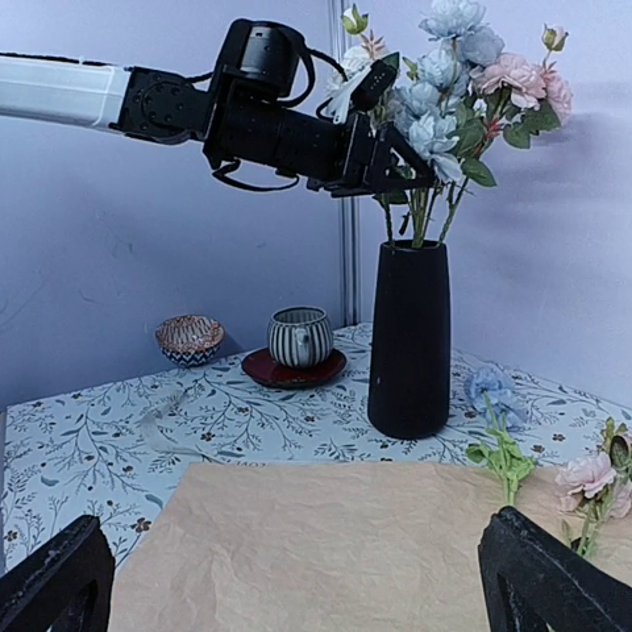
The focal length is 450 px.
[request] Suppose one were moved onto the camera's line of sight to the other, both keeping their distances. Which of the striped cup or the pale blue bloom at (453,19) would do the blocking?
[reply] the pale blue bloom
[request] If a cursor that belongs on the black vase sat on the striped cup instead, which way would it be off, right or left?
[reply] left
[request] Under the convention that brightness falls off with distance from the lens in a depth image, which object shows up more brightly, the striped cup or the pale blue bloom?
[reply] the pale blue bloom
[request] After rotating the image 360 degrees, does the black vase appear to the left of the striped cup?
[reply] no
